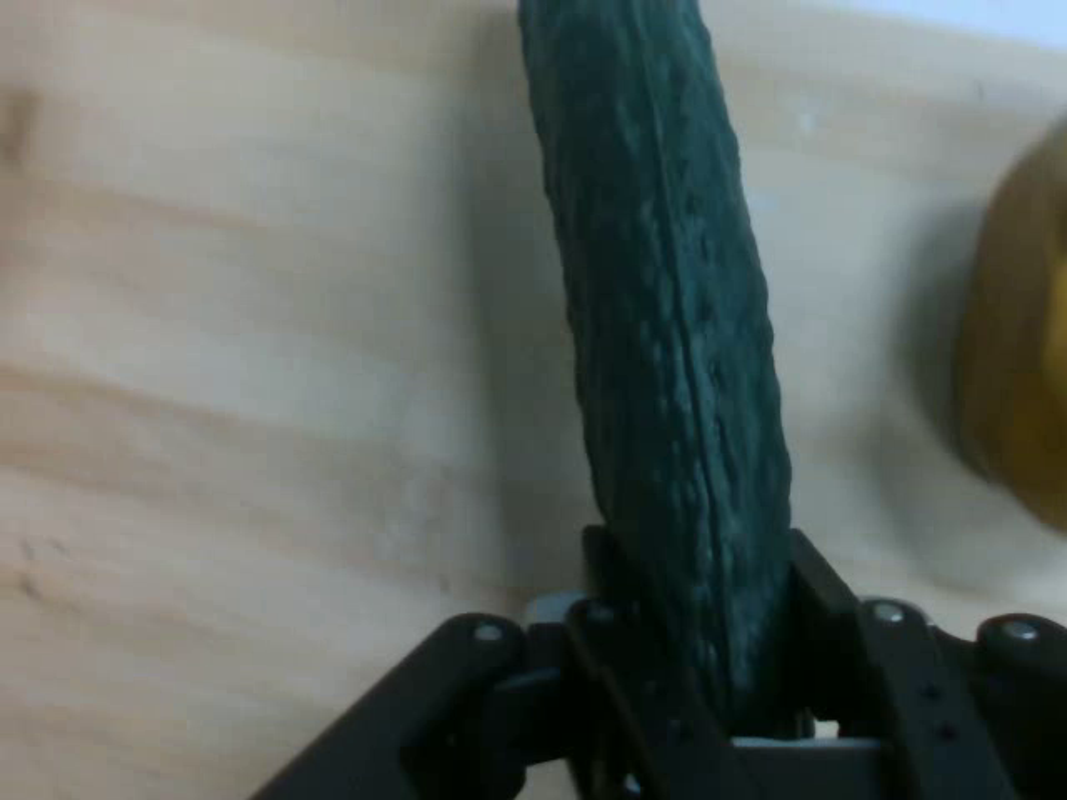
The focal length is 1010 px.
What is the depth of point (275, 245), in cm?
24.2
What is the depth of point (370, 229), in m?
0.243
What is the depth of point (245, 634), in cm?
22.6
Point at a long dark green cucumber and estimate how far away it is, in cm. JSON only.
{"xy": [639, 142], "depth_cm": 15.8}
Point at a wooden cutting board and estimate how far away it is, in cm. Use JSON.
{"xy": [290, 437], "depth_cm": 23.4}
